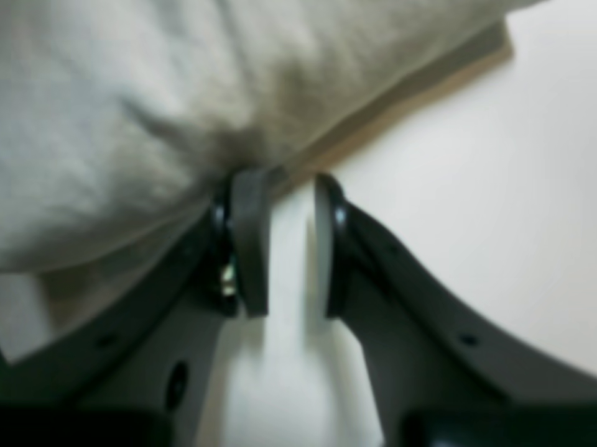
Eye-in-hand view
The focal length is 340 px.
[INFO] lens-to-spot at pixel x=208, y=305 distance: 8 cm
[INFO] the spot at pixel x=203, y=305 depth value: 8 cm
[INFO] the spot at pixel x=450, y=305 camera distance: 6 cm
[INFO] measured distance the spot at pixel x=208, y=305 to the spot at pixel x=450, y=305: 5 cm
